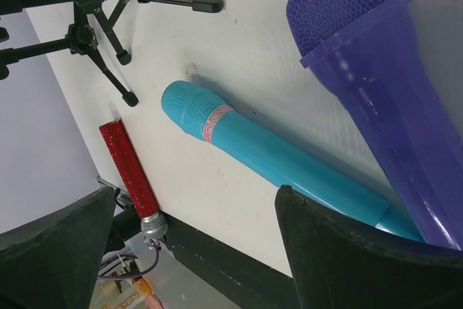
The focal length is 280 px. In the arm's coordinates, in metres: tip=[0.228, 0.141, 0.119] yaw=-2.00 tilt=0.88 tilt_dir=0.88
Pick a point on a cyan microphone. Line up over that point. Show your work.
Cyan microphone: pixel (272, 155)
Spot straight below the gripper: (306, 121)
Error right in the picture ≈ -0.007 m
Error up in the picture ≈ -0.022 m
Picture right, in the arm's axes = (cos(yaw), sin(yaw)) = (cos(-2.00), sin(-2.00)) = (-0.416, -0.909)
Picture up, in the arm's axes = (-sin(yaw), cos(yaw)) = (0.909, -0.416)
Move = error right × picture right + error up × picture up = -0.007 × (-0.416, -0.909) + (-0.022) × (0.909, -0.416) = (-0.017, 0.016) m
Goal = tip + move = (0.228, 0.141) + (-0.017, 0.016) = (0.211, 0.157) m
Distance to move = √((-0.017)² + 0.016²) = 0.023 m
Lined up already (within 0.02 m)? 0.023 ≥ 0.02, so no
